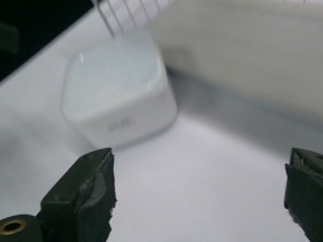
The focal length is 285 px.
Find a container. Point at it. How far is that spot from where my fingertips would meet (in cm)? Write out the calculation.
Where the fingertips would meet: pixel (198, 168), depth ≈ 11.2 cm
Container: pixel (118, 98), depth ≈ 26.3 cm
Ahead = object depth − fingertip depth = 26.3 − 11.2 = 15.1 cm
Right of the fingertips ≈ -6.2 cm
Down from the fingertips ≈ -5.5 cm
Total distance = √(ahead² + right² + down²) = √(15.1² + (-6.2)² + (-5.5)²) = 17.2 cm
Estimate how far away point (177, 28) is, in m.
0.40
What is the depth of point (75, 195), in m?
0.07
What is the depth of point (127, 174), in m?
0.29
